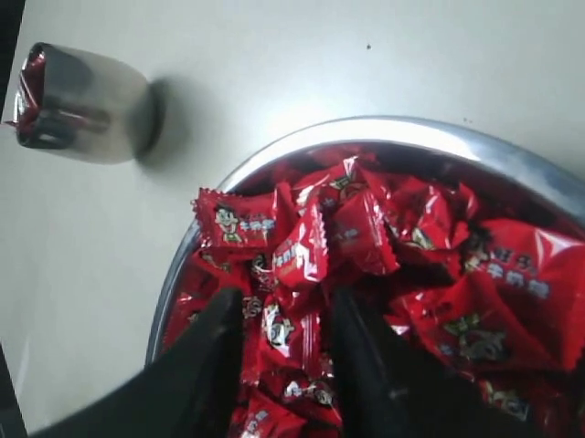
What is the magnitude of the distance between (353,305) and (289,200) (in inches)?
2.70

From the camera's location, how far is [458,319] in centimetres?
11.7

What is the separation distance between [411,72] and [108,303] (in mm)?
292

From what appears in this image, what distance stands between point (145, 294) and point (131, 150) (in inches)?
3.95

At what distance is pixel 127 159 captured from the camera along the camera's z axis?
12.66 inches

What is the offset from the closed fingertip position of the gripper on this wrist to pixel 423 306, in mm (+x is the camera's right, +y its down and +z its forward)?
(39, -1, 10)

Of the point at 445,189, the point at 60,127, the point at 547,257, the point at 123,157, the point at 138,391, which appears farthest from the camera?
the point at 123,157

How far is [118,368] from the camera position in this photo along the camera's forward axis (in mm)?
330

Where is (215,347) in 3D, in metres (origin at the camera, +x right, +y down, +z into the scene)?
(-0.014, 0.028, 0.086)

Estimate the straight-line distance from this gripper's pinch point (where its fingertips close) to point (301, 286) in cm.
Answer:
3.1

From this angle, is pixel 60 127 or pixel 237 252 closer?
pixel 237 252

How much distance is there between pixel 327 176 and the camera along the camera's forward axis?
15.9 centimetres

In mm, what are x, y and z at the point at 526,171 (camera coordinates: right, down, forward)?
(54, -7, 104)

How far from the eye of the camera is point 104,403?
67 millimetres

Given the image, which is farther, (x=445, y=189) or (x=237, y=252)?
(x=237, y=252)

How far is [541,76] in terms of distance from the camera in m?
0.138

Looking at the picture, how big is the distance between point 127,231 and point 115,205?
3.3 cm

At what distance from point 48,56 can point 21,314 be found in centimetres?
38.7

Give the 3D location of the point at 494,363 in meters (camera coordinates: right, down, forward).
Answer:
(0.052, 0.042, 0.117)

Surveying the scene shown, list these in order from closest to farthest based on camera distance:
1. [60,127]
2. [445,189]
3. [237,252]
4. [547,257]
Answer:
[547,257]
[445,189]
[237,252]
[60,127]

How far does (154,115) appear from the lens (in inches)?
12.34

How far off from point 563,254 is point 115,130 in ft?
0.878

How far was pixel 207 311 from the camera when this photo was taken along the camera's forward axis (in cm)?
10.0

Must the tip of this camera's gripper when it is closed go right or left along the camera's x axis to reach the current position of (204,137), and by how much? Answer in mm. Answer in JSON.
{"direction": "left", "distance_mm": 53}

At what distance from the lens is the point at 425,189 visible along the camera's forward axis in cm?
12.9

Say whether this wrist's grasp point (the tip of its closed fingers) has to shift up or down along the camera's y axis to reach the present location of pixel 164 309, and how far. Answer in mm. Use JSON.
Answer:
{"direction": "down", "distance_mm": 21}

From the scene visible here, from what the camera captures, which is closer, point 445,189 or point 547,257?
point 547,257
